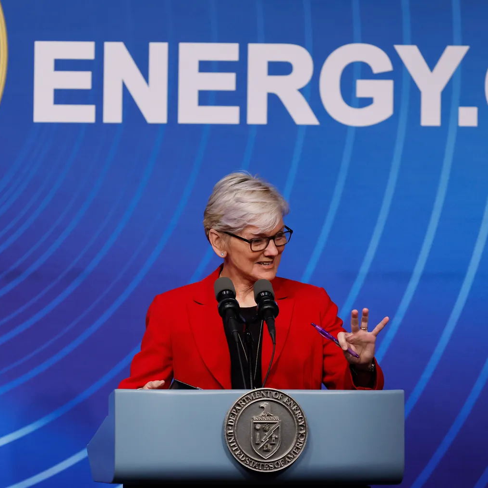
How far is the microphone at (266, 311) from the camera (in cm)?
729.8
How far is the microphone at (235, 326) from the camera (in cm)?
729.9
